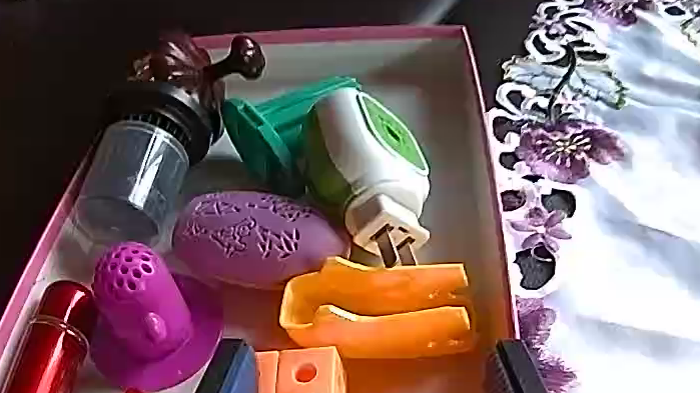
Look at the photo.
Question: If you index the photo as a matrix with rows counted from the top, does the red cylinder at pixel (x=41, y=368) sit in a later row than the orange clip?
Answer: Yes.

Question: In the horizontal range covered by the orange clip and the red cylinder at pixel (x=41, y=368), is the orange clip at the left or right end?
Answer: Right.

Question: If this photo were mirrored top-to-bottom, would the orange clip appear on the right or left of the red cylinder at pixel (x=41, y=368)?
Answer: Right.

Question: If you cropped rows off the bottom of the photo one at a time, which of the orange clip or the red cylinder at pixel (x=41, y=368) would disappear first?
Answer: The red cylinder.

